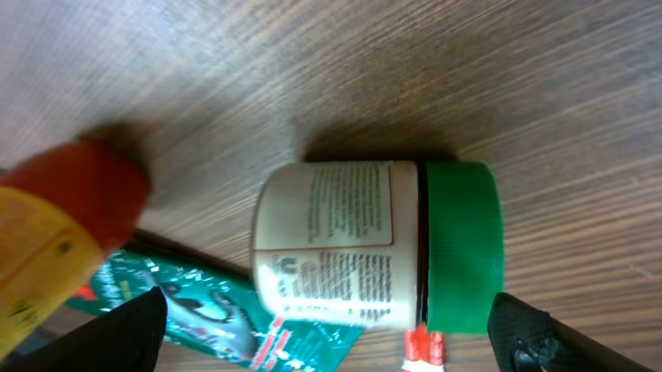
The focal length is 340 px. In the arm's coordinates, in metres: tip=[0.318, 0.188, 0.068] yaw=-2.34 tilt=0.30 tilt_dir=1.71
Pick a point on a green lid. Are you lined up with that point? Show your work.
Green lid: pixel (465, 279)
Going straight down, the gripper lands at: (343, 235)
Offset right in the picture ~ 0.043 m
Offset up in the picture ~ -0.010 m
Picture right, in the arm's axes = (cos(yaw), sin(yaw)) = (cos(-2.34), sin(-2.34)) = (-0.696, -0.718)
Picture up, in the arm's axes = (-sin(yaw), cos(yaw)) = (0.718, -0.696)
Move = offset right * picture right + offset up * picture up = 0.043 * (-0.696, -0.718) + (-0.010) * (0.718, -0.696) = (-0.037, -0.024) m
Goal = tip + move = (0.318, 0.188) + (-0.037, -0.024) = (0.281, 0.164) m
Distance to move = sqrt((-0.037)**2 + (-0.024)**2) = 0.044 m
Lined up (within 0.02 m)? 0.044 >= 0.02, so no
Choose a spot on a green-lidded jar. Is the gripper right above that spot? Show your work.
Green-lidded jar: pixel (378, 234)
Going straight down, the gripper lands at: (343, 235)
Offset right in the picture ~ 0.011 m
Offset up in the picture ~ 0.001 m
Picture right, in the arm's axes = (cos(yaw), sin(yaw)) = (cos(-2.34), sin(-2.34)) = (-0.696, -0.718)
Picture up, in the arm's axes = (-sin(yaw), cos(yaw)) = (0.718, -0.696)
Move = offset right * picture right + offset up * picture up = 0.011 * (-0.696, -0.718) + 0.001 * (0.718, -0.696) = (-0.007, -0.009) m
Goal = tip + move = (0.318, 0.188) + (-0.007, -0.009) = (0.311, 0.179) m
Distance to move = sqrt((-0.007)**2 + (-0.009)**2) = 0.011 m
Lined up (within 0.02 m)? 0.011 < 0.02, so yes
